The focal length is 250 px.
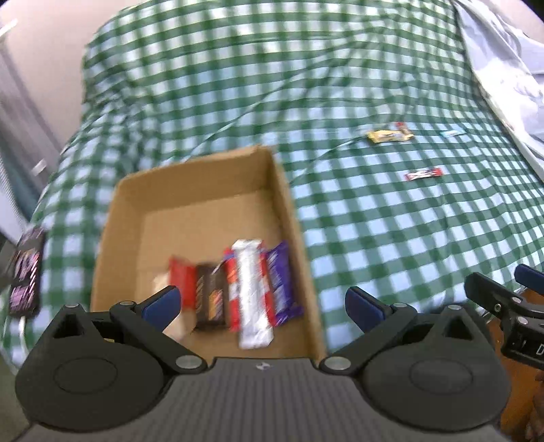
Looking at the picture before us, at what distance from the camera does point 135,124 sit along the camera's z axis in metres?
0.570

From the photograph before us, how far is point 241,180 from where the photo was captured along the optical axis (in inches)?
18.05

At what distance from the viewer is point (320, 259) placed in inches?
16.64

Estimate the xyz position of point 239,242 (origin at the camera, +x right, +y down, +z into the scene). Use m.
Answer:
(-0.041, 0.025, 0.408)

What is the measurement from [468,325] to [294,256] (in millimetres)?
269

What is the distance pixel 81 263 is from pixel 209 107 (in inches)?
19.70

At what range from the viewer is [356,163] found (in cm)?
54.2

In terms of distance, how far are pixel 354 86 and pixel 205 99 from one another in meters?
0.398

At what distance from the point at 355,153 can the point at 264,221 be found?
29.5cm

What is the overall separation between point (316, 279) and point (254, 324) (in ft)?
0.429

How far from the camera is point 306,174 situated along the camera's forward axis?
1.780 ft

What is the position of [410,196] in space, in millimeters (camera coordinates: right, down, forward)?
(310, -66, 472)

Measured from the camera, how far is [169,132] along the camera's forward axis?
637mm

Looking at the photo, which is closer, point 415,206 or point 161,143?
point 415,206

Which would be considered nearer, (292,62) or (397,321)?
(397,321)

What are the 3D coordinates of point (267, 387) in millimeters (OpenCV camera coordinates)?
(1, 37, 51)

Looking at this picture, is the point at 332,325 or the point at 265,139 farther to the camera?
the point at 265,139

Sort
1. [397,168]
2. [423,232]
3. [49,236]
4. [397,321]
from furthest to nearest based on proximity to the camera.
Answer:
[397,168]
[423,232]
[49,236]
[397,321]

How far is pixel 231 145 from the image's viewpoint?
0.578 metres

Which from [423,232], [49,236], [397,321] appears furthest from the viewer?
[423,232]

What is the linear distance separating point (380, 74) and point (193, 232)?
0.619 metres

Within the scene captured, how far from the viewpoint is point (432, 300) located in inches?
13.26

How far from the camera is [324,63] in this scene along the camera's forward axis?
0.528 metres
